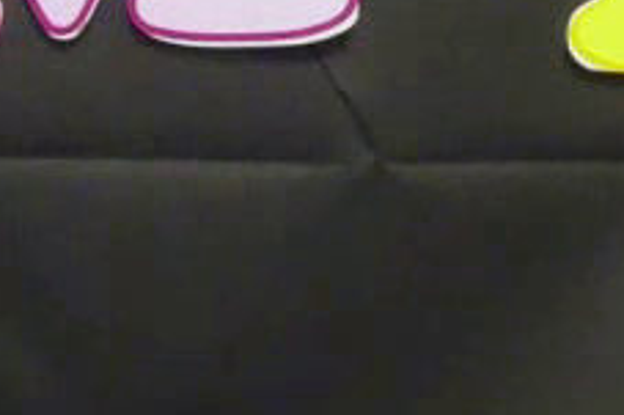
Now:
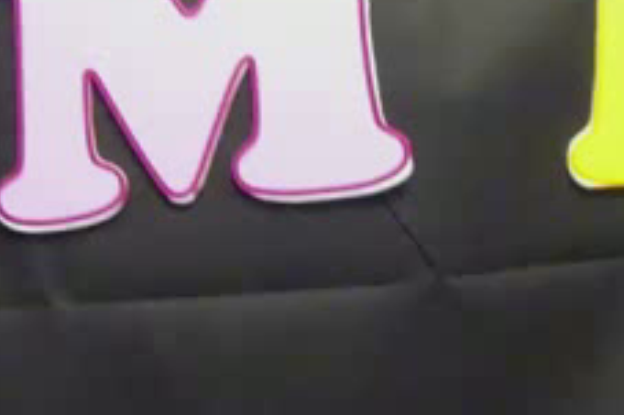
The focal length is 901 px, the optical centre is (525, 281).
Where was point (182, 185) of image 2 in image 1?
[67, 18]
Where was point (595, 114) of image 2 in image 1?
out of view
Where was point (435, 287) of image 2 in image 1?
[374, 173]
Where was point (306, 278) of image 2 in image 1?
[211, 147]
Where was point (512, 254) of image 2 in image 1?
[478, 142]
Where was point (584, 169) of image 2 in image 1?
[586, 45]
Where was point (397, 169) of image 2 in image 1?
[338, 17]
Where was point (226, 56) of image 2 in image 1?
out of view
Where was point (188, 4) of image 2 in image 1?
out of view
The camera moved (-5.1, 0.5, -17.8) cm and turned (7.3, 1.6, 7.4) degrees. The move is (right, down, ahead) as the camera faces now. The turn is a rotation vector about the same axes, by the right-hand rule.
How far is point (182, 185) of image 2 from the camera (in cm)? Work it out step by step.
In image 1: (67, 18)
Lens distortion: too large to triangulate
Depth ≈ 71.2 cm
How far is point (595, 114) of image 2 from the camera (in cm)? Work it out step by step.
In image 1: out of view, so can't triangulate
Depth ≈ 82.6 cm
